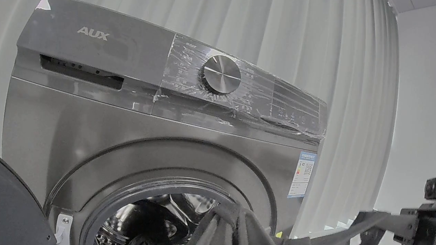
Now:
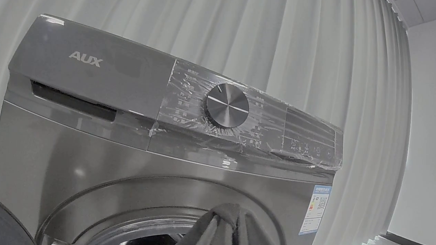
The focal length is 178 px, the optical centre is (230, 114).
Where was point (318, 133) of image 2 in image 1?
[304, 103]
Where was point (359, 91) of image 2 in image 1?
[346, 71]
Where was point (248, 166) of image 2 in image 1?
[240, 130]
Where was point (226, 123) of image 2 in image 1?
[222, 89]
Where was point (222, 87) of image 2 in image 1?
[217, 58]
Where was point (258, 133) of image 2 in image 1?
[248, 100]
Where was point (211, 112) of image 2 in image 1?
[208, 80]
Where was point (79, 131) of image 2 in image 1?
[87, 99]
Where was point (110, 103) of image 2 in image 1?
[118, 72]
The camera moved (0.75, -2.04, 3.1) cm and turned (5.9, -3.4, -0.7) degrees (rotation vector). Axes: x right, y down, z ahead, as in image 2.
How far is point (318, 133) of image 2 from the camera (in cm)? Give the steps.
In image 1: (304, 103)
Lens distortion: too large to triangulate
Depth by eye ≈ 32.0 cm
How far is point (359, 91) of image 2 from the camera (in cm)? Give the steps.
In image 1: (346, 71)
Lens distortion: too large to triangulate
Depth by eye ≈ 105.2 cm
